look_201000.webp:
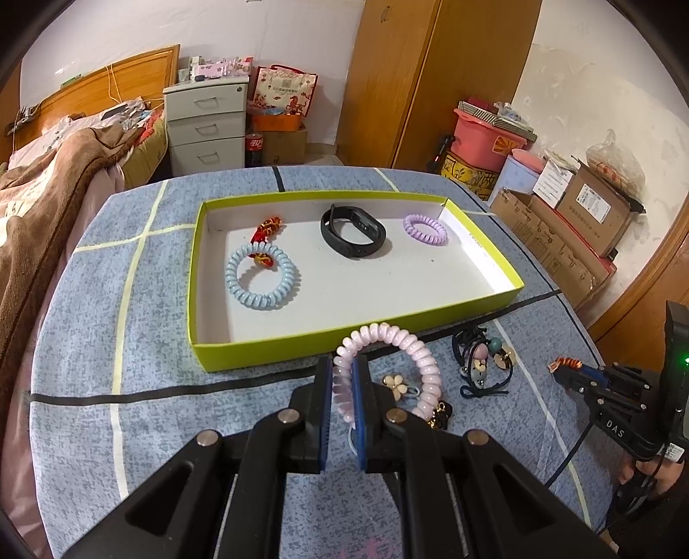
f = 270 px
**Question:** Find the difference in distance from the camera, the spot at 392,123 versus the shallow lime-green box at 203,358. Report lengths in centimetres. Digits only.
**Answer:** 79.7

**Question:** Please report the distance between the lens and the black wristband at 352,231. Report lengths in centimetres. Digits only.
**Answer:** 26.0

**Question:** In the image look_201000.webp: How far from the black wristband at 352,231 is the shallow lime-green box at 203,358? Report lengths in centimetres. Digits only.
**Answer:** 18.6

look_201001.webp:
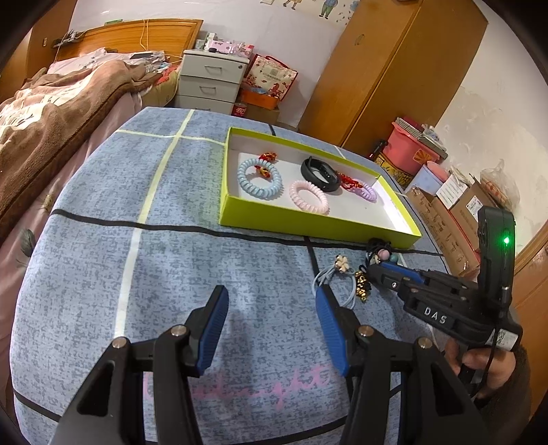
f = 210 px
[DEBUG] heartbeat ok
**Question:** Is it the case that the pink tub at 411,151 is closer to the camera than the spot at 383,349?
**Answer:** no

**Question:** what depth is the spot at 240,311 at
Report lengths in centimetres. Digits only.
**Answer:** 13.9

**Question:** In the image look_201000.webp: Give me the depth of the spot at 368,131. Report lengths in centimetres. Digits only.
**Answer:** 114.9

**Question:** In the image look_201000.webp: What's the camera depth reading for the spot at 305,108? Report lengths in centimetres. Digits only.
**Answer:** 125.2

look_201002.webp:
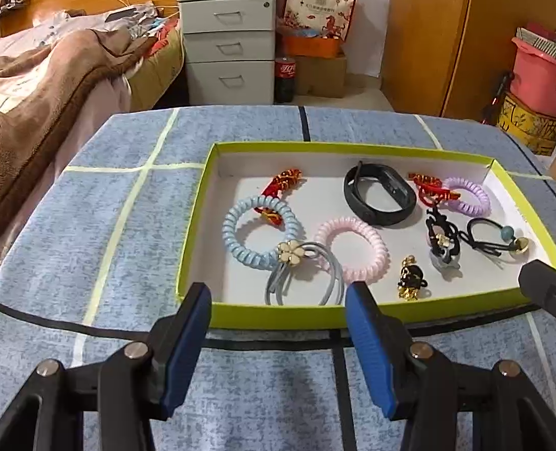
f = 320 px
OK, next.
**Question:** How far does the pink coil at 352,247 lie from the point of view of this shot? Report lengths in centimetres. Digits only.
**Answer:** 22.1

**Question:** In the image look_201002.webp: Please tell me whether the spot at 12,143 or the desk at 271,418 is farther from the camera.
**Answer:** spot at 12,143

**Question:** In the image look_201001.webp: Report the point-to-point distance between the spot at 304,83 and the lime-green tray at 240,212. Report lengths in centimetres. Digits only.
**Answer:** 179.6

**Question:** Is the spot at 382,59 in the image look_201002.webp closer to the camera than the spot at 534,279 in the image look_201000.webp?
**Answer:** no

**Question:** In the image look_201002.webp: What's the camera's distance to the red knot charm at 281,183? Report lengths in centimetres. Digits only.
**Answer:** 25.5

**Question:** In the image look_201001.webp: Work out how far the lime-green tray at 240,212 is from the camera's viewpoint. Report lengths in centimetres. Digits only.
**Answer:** 17.2

